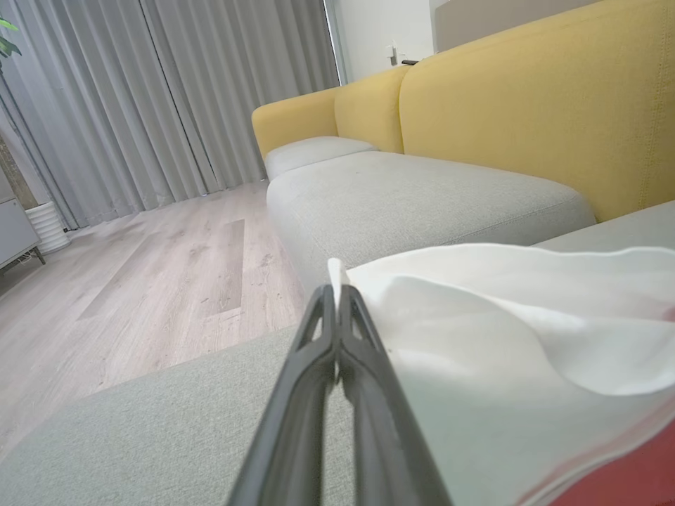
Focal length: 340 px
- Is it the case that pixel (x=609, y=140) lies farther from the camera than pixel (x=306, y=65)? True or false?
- False
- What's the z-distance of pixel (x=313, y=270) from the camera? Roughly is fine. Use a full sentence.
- The distance from the camera to pixel (x=313, y=270) is 0.71 m.
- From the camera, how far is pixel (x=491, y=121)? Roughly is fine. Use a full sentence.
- The z-distance from the camera to pixel (x=491, y=121) is 0.97 m.
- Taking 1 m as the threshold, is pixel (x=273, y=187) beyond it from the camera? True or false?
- True
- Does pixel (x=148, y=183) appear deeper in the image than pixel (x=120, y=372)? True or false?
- True
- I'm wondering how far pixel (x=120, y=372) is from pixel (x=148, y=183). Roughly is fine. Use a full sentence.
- The 3D distance between pixel (x=148, y=183) and pixel (x=120, y=372) comes to 2.78 m.
